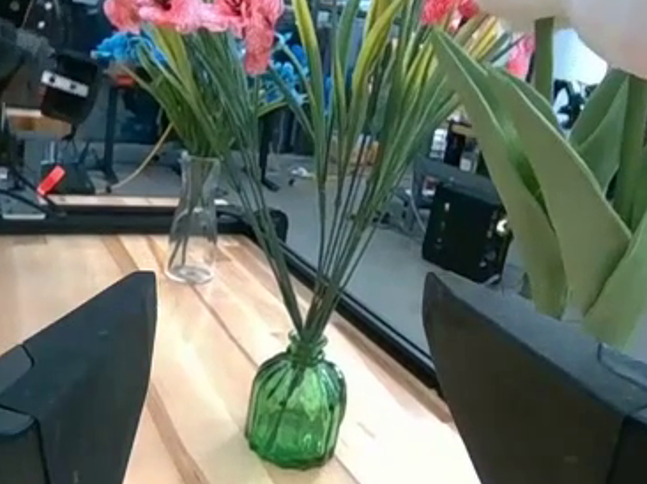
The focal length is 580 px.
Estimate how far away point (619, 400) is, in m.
0.060
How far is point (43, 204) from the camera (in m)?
0.764
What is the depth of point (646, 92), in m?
0.129
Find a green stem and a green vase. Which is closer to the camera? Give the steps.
Green stem: pixel (631, 138), depth: about 13.7 cm
Green vase: pixel (297, 396), depth: about 37.5 cm
Comparison: 13.7 < 37.5
Closer: green stem
